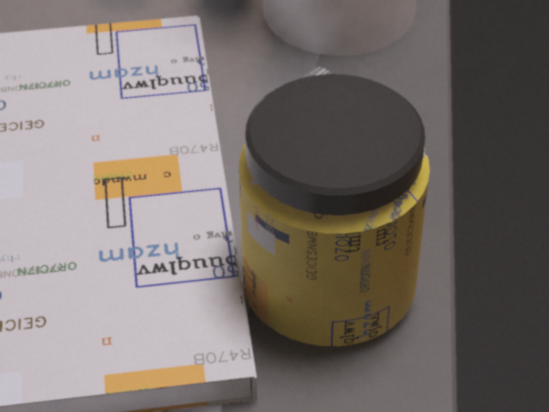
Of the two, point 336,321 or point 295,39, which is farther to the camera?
point 295,39

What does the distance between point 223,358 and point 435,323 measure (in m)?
0.10

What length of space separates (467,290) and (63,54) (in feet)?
3.02

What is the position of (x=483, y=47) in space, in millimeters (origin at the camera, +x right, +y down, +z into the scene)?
(308, -234, 1821)

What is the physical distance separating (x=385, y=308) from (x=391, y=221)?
54mm

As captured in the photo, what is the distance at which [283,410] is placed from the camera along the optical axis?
1.697 ft

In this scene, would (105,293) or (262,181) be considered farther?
(105,293)

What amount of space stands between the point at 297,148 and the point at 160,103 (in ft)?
0.52

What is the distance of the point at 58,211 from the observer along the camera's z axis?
0.58 metres

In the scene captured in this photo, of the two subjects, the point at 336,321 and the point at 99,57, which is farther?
the point at 99,57

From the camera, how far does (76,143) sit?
1.996ft

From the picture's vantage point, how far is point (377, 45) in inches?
26.93

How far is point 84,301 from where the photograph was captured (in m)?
0.54

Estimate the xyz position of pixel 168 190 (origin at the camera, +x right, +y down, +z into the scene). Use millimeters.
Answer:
(-50, -7, 585)

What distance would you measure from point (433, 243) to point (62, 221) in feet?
0.57

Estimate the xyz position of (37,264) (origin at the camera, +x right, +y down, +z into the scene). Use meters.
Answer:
(-0.106, 0.026, 0.552)

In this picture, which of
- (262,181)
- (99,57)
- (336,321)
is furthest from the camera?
(99,57)

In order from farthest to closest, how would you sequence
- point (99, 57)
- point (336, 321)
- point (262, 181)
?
point (99, 57) > point (336, 321) > point (262, 181)

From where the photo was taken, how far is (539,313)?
1.46m

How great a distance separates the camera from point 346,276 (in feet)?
1.65

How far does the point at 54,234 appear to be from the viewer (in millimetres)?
565

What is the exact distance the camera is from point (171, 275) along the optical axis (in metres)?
0.55

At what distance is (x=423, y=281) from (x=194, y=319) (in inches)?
4.34
